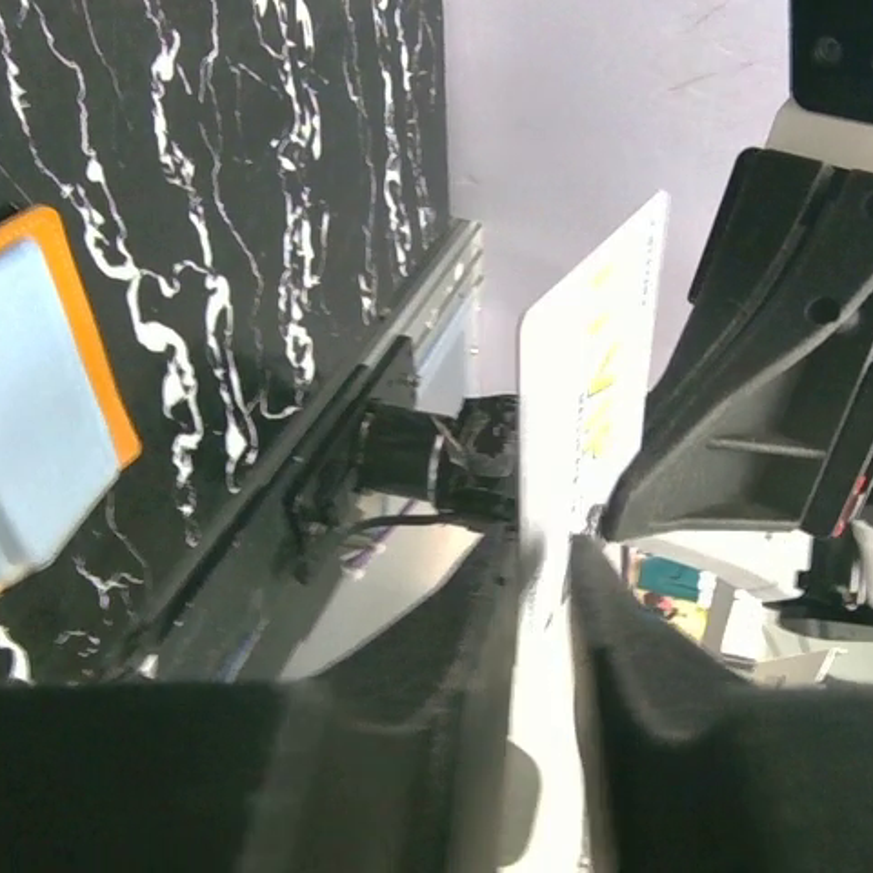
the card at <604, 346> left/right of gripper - Right
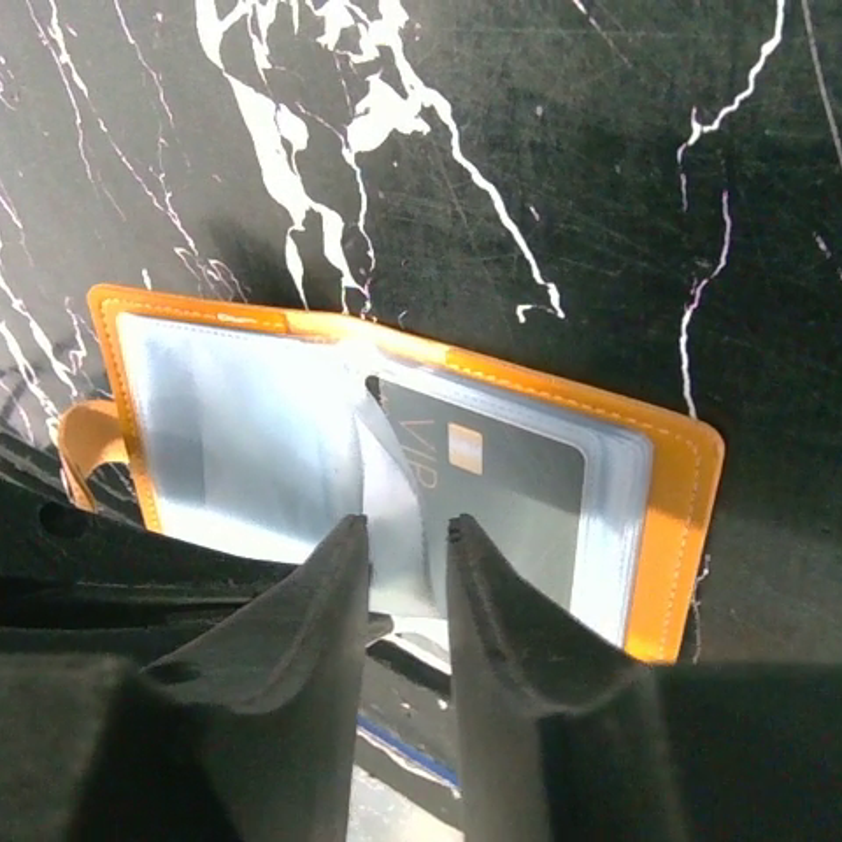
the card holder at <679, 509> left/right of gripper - Right
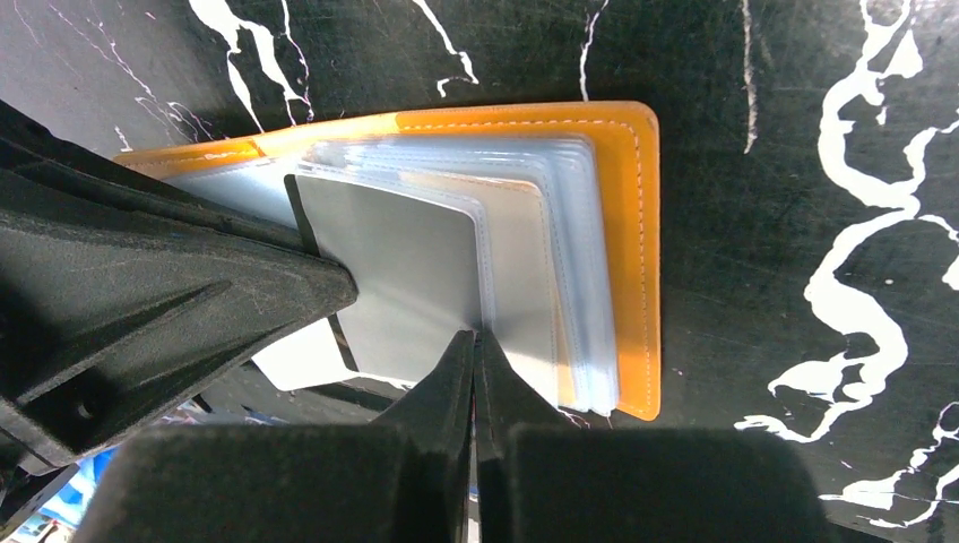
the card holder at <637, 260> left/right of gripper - Right
